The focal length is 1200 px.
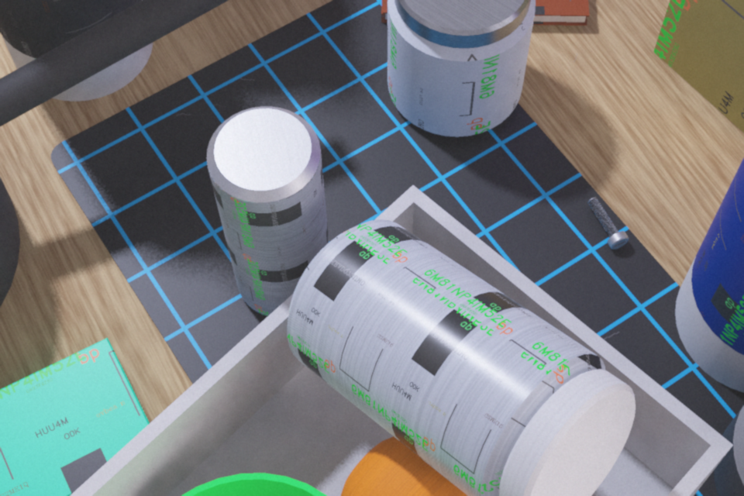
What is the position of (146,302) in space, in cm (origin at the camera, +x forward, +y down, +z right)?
(66.7, 3.0, -12.6)

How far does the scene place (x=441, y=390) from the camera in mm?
494

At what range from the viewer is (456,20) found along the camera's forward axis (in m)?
0.63

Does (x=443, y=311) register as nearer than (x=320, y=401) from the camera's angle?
Yes

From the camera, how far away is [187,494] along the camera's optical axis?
22.22 inches

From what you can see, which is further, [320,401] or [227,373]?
[320,401]

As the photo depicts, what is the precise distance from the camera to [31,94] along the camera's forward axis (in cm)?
62.2

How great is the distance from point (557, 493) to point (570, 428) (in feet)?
0.13

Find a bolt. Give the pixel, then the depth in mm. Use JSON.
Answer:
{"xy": [608, 225], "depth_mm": 678}

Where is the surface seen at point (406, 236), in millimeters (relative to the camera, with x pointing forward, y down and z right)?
(553, -5, 16)

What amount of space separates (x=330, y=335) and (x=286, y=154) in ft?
0.29

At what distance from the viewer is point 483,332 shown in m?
0.50

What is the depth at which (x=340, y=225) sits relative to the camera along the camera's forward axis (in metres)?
0.69

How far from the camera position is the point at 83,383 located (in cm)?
61.8

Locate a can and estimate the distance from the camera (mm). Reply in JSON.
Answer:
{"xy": [269, 201], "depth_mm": 546}

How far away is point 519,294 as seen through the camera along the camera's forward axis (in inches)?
23.25

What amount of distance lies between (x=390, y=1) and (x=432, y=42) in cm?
4.0

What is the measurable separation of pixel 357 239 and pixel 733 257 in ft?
0.58

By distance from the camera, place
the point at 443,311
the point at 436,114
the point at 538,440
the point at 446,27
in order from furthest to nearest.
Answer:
1. the point at 436,114
2. the point at 446,27
3. the point at 443,311
4. the point at 538,440
